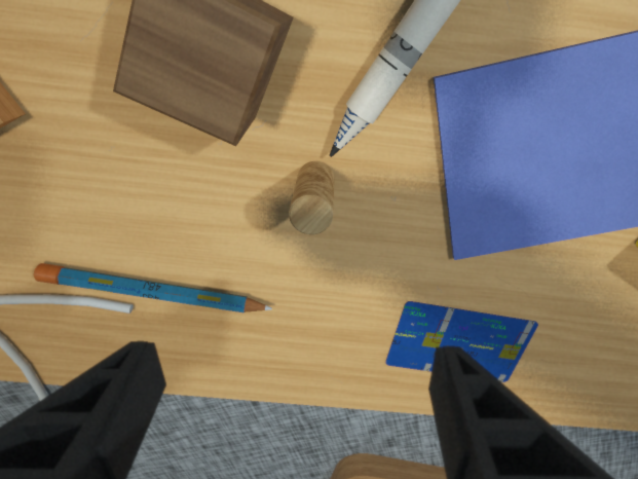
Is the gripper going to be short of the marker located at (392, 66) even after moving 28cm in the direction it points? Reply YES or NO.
NO

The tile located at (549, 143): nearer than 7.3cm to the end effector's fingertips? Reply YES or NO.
NO

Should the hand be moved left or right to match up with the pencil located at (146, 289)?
left

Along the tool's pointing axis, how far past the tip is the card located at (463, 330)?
5.1in

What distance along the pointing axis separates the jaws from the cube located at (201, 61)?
3.4in

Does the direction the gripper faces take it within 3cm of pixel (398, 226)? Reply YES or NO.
NO

